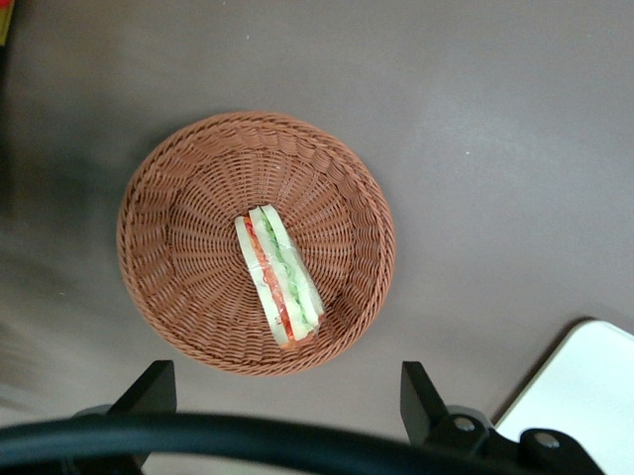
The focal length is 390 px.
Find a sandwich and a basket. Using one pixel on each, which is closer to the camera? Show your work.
Sandwich: at (284, 286), depth ~ 36.7 cm
Basket: at (228, 163), depth ~ 41.7 cm
Compare the depths: 36.7 < 41.7
Closer: sandwich
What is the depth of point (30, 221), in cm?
44.8
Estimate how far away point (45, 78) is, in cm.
40.3
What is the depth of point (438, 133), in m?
0.422
